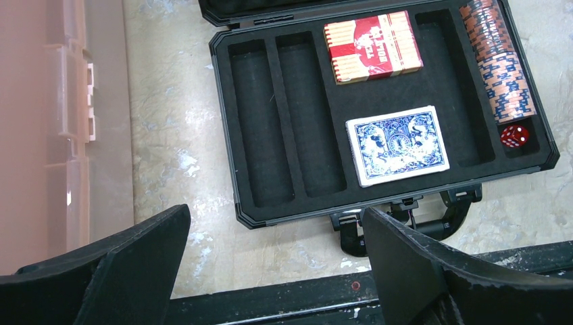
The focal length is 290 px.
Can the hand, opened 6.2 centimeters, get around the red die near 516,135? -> yes
